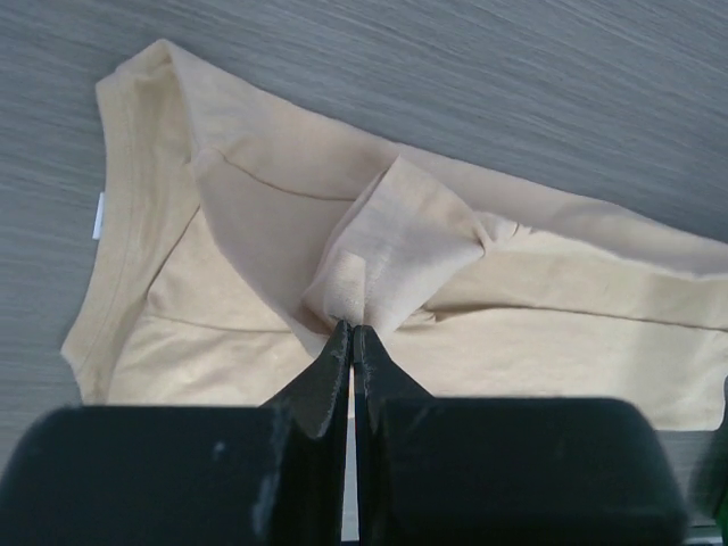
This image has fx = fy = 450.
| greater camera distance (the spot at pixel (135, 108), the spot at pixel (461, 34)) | The spot at pixel (461, 34). |
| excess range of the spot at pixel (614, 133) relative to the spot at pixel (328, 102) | 81 mm. |
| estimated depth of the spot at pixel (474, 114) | 351 mm. |
